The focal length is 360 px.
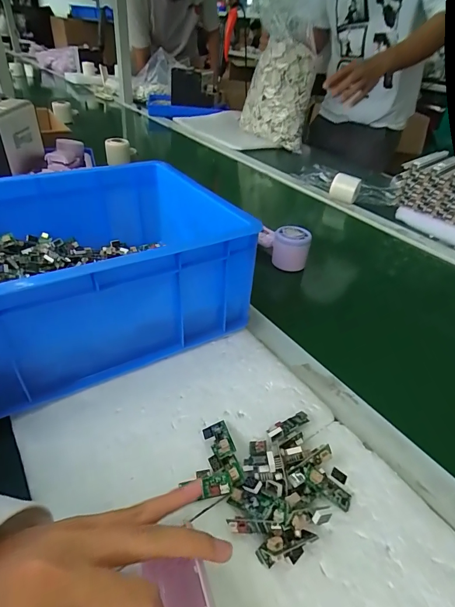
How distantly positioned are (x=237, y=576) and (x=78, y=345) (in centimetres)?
21.5

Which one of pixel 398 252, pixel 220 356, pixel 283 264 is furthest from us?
pixel 398 252

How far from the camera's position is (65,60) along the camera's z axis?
190.1 cm

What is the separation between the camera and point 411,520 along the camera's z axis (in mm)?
270

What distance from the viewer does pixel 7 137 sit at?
0.577 metres

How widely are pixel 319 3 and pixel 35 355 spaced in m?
1.313

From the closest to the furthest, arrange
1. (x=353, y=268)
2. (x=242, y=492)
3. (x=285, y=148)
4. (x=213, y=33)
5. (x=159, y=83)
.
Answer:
(x=242, y=492), (x=285, y=148), (x=353, y=268), (x=159, y=83), (x=213, y=33)

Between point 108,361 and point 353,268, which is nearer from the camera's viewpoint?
point 108,361

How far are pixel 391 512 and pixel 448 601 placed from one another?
0.056 metres

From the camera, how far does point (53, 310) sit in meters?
0.281

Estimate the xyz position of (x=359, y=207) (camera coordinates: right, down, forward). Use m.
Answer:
(0.297, -0.216, 0.807)

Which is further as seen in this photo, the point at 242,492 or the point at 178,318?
the point at 178,318

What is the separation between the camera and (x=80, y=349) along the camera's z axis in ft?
1.054

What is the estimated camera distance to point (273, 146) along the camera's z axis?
1.104 m

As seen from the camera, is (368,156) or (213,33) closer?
(368,156)

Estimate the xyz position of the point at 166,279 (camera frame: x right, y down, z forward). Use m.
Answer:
(-0.055, -0.021, 0.324)

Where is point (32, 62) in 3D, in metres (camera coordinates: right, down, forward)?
(-1.134, -1.403, 2.091)

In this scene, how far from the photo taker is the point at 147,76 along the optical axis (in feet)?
4.656

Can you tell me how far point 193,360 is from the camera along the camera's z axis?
0.376 meters

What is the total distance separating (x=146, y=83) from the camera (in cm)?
145.4

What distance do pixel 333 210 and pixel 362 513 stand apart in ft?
2.182

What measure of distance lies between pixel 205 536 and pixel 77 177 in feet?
1.398

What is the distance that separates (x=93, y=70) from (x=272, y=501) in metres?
2.139
